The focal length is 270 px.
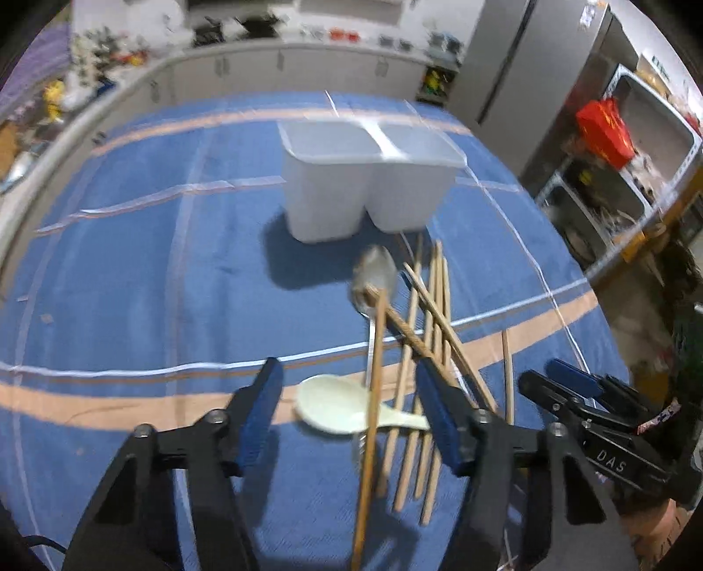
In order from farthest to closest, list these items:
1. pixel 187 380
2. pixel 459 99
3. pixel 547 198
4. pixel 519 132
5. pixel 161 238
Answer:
1. pixel 459 99
2. pixel 547 198
3. pixel 519 132
4. pixel 161 238
5. pixel 187 380

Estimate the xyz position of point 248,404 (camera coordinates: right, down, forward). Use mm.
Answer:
(-34, 37, 80)

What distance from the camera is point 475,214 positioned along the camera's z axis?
31.5cm

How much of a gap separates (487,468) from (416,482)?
0.431 feet

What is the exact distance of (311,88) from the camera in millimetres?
1594

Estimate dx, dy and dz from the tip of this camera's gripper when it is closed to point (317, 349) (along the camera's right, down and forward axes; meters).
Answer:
(-0.024, 0.006, 0.061)

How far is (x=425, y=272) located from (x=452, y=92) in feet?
6.503

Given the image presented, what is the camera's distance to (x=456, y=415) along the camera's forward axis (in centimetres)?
7.6

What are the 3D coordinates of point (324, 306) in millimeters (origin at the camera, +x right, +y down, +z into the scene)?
(-20, 11, 210)

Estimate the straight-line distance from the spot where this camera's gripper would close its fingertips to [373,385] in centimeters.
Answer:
6.0

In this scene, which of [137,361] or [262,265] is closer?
[137,361]

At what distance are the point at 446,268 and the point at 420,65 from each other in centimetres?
226.5

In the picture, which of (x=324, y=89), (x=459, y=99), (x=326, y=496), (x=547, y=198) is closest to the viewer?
(x=326, y=496)

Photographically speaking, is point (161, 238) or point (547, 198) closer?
point (161, 238)

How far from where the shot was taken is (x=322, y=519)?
0.423 ft

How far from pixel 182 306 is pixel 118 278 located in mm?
85

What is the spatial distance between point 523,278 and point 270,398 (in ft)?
0.983

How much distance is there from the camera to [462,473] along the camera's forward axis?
62 mm

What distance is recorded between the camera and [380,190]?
209mm

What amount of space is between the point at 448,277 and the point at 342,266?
10.3 centimetres

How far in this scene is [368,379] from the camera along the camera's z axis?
18.7cm

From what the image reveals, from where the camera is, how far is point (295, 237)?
0.751 feet

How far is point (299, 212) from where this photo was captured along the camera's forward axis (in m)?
0.200

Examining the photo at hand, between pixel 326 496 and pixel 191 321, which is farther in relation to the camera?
pixel 191 321

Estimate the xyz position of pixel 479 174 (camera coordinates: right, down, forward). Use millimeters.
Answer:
(214, -198, 382)

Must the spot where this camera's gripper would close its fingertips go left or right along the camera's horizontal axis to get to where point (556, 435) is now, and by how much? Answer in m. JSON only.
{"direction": "right", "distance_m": 0.066}

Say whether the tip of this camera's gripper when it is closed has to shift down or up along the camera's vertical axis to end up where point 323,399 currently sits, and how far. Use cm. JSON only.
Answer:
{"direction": "down", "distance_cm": 3.4}
